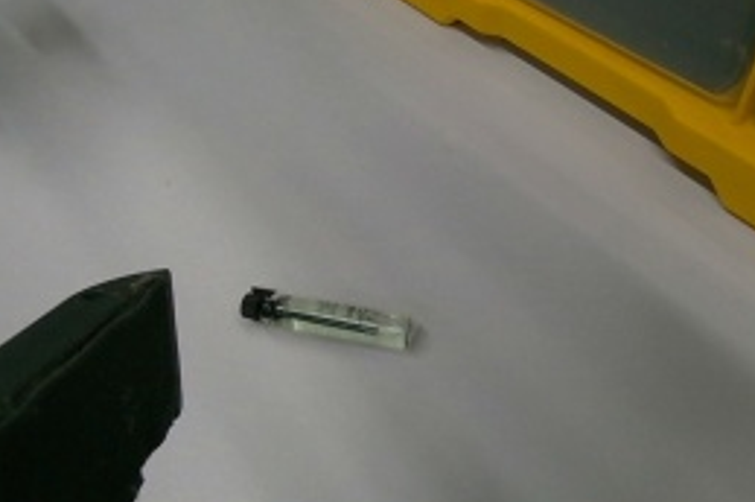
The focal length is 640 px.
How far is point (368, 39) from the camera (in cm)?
28.1
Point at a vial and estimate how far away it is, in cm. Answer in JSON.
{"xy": [327, 319], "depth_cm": 18.9}
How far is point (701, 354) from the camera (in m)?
0.180
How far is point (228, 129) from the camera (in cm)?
25.2
